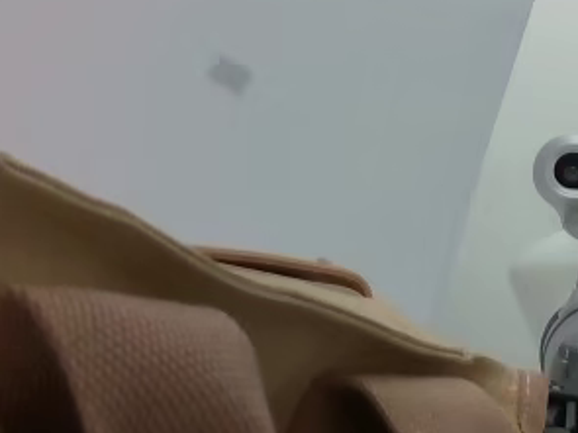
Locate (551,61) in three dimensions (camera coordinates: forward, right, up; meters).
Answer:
(1.086, 0.241, 0.143)

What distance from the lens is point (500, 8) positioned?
76.3 centimetres

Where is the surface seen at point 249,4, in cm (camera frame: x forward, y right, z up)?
(77.4, -2.6, 13.8)

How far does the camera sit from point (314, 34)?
772 mm

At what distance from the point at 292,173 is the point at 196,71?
0.092 m

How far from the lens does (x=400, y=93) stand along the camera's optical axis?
772mm

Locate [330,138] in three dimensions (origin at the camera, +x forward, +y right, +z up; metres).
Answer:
(0.779, 0.027, 0.051)

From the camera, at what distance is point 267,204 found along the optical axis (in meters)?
0.787

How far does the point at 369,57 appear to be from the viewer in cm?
77.1

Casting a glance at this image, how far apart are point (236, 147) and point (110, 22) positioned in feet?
0.380

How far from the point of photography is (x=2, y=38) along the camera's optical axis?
0.785 meters

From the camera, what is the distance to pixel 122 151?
79.2 cm

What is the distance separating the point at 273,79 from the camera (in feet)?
2.553

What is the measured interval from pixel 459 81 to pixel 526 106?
34.0cm

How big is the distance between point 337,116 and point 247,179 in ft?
0.238

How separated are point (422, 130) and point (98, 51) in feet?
0.715

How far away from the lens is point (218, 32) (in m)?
0.777

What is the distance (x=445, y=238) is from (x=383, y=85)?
10.8 centimetres
